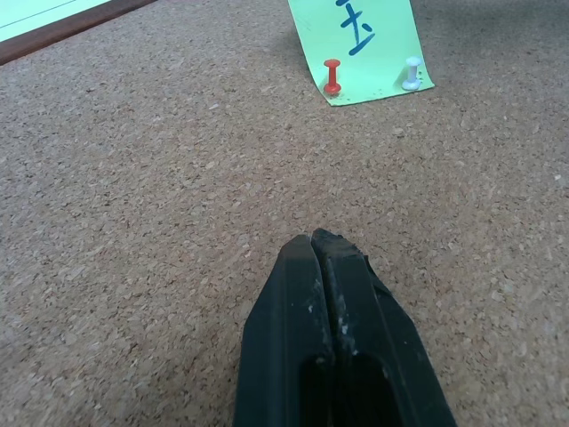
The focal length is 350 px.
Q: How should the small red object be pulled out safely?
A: Grip its head and pull straight out.
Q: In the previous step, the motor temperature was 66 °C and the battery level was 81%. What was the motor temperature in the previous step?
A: 66 °C
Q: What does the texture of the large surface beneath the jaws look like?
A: It is grainy and speckled in light and dark brown.
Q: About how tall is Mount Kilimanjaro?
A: Mount Kilimanjaro rises about 5,895 metres above sea level.
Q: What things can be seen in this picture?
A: A green note with blue writing, a red pushpin, a white pushpin, a cork surface with a brown edge, and dark gripper jaws.
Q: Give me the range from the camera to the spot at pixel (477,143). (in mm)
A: 135 mm
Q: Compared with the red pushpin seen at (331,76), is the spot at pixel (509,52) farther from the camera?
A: Yes
